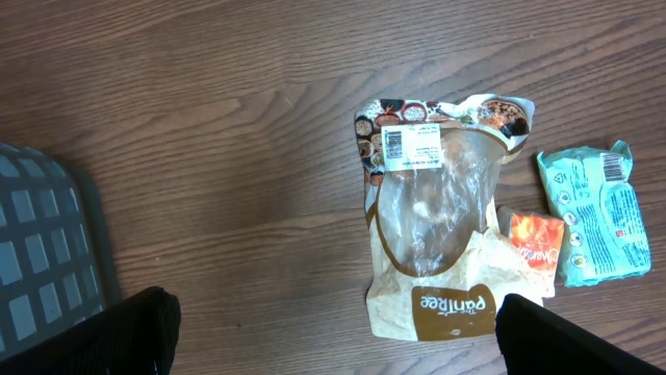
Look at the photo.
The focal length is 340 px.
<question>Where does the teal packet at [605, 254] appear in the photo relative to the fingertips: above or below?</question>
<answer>above</answer>
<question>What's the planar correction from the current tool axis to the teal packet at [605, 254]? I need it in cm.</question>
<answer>right by 23.5 cm and down by 10.7 cm</answer>
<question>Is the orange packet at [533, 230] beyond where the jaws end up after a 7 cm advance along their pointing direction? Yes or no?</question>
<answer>yes</answer>
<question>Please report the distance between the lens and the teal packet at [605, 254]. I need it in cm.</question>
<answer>29.0 cm</answer>
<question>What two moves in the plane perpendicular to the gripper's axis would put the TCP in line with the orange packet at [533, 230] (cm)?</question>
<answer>right by 17.4 cm and down by 9.0 cm</answer>
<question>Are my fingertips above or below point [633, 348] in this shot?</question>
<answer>above</answer>
